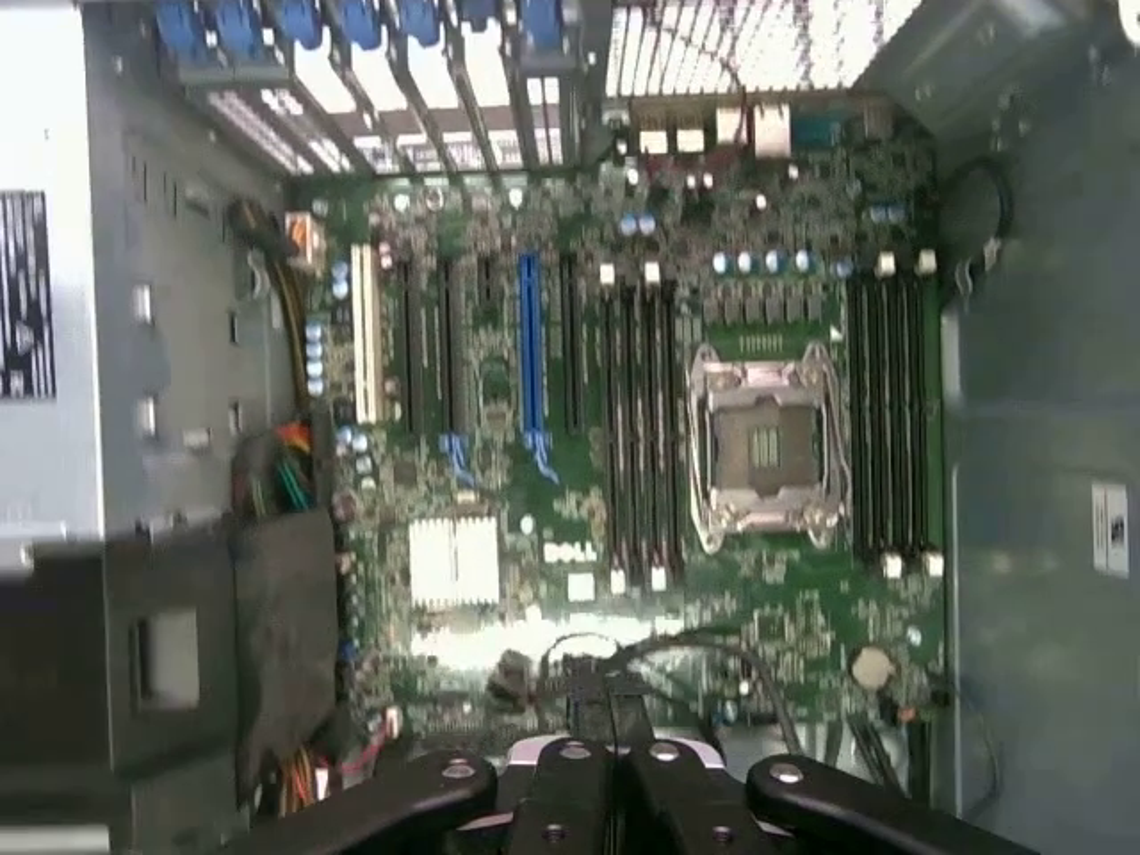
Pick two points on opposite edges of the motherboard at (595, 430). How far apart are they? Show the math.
Physical size ≈ 30.6 cm
Endpoints: (337, 448), (939, 408)
Size in the image = √((939 - 337)² + (448 - 408)²) = 603 px
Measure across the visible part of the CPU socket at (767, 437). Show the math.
Physical size ≈ 8.5 cm
Endpoints: (764, 361), (772, 530)
Size in the image = √((772 - 764)² + (530 - 361)²) = 169 px
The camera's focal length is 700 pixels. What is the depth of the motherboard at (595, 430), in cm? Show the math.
Distance from the camera = focal length · physical size / size in the image = 700 · 30.6 / 603 = 35.5 cm
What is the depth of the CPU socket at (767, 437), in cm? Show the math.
Distance from the camera = focal length · physical size / size in the image = 700 · 8.5 / 169 = 35.2 cm
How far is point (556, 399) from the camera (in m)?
0.36
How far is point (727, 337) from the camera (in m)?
0.35
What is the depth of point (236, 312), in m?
0.30
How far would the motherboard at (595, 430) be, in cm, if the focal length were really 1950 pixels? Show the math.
Distance from the camera = focal length · physical size / size in the image = 1950 · 30.6 / 603 = 99.0 cm
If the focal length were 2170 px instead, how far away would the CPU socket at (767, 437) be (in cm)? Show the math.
Distance from the camera = focal length · physical size / size in the image = 2170 · 8.5 / 169 = 109.1 cm
